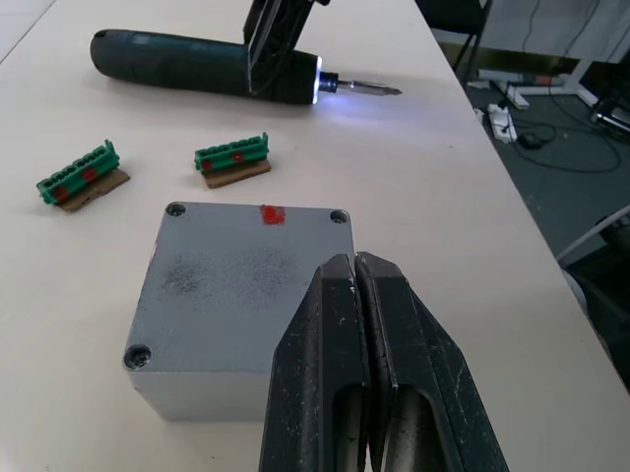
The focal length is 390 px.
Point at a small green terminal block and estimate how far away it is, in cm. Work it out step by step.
Pixel: (101, 161)
Edges: (43, 197), (114, 152)
Size in the image = √((114 − 43)² + (197 − 152)²) = 84 px
True size ≈ 4.6 cm
Distance from the camera = focal length × true size / size in the image = 390 × 4.6 / 84 = 21.4 cm
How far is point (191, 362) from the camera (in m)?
0.115
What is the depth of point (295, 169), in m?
0.256
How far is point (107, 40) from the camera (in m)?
0.273
